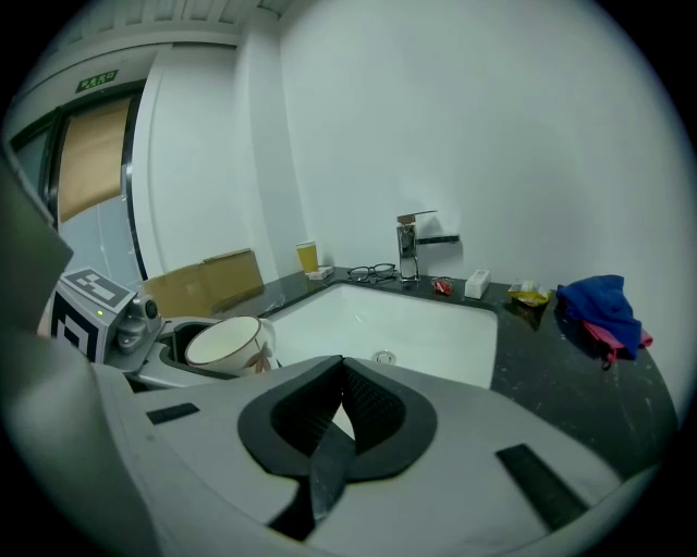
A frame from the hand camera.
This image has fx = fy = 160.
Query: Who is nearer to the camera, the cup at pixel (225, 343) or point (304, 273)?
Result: I'd say the cup at pixel (225, 343).
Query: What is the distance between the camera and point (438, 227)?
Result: Estimated at 38.0 cm.
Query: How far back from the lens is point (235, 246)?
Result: Point (235, 246) sits about 85.1 cm away.
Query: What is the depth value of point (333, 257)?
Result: I'd say 69.7 cm.
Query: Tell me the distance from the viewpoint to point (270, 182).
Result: Somewhere near 62.6 cm.
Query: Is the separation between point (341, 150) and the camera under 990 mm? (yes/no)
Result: yes
